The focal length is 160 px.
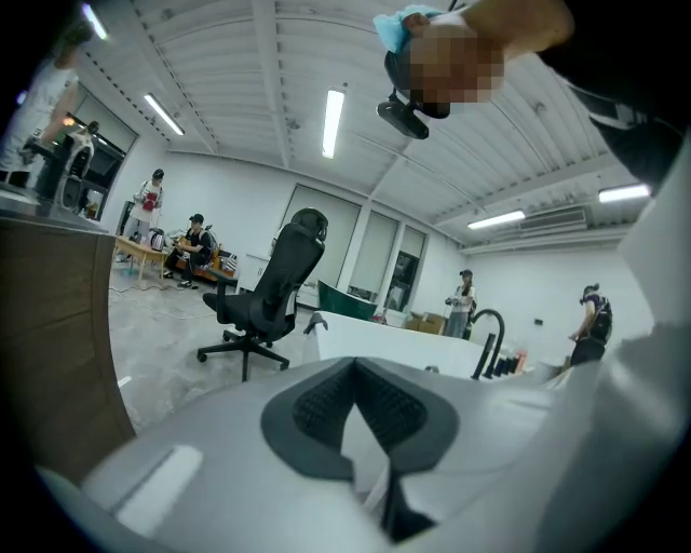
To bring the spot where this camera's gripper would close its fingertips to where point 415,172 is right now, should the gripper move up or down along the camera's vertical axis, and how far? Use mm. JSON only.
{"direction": "up", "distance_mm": 1792}

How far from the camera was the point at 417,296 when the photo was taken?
3655 mm

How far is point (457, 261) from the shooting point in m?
3.921

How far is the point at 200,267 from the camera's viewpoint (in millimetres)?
2073

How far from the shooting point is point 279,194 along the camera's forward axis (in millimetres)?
3012

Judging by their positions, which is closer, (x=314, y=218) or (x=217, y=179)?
(x=314, y=218)

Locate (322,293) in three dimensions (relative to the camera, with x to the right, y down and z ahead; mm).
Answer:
(-440, 274, 2684)

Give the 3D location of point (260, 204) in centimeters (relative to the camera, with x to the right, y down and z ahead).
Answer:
(-179.7, -148.0, 293.8)

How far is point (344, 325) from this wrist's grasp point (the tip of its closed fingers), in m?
0.863

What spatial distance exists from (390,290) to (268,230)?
2938 mm

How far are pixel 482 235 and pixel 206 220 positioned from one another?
246.45 inches

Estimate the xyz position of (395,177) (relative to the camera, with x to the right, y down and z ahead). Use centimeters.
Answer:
(84.8, -179.3, 261.4)

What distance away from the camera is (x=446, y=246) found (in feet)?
12.576

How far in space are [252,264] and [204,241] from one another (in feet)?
2.832

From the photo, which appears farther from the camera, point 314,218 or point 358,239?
point 358,239

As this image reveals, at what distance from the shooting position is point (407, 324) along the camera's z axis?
3.388 meters

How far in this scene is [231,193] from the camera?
2769mm

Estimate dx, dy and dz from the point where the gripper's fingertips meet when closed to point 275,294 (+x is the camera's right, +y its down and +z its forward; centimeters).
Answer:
(-42.2, 4.6, 77.0)

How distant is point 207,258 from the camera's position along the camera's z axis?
2.165 m

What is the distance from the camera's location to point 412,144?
5.325ft

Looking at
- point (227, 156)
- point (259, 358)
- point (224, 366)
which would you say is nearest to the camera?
point (224, 366)

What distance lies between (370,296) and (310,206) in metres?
2.351

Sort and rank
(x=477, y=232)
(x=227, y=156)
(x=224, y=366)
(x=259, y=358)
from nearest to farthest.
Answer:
(x=224, y=366)
(x=259, y=358)
(x=227, y=156)
(x=477, y=232)

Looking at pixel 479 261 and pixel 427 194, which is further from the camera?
pixel 479 261

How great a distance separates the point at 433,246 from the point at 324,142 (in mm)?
3282

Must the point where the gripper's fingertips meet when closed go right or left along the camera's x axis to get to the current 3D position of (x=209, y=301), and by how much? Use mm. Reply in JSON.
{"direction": "left", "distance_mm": 847}

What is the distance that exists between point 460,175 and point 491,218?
0.943 meters
